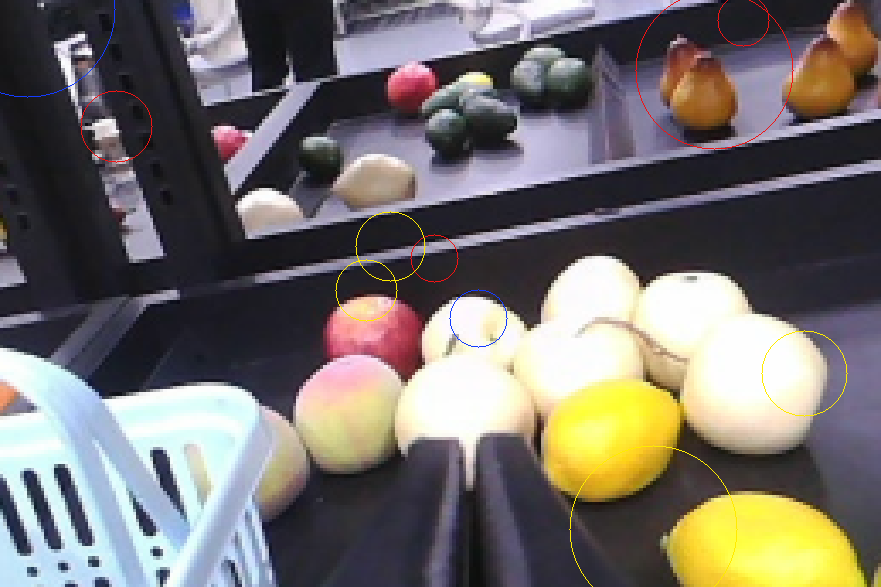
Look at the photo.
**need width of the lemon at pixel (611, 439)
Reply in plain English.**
The real-world width of the lemon at pixel (611, 439) is close to 77 mm.

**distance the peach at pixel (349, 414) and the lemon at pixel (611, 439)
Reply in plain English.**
Between the peach at pixel (349, 414) and the lemon at pixel (611, 439), the distance is 176 mm.

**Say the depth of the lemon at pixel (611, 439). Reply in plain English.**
Judging by eye, the lemon at pixel (611, 439) is 554 mm from the camera.

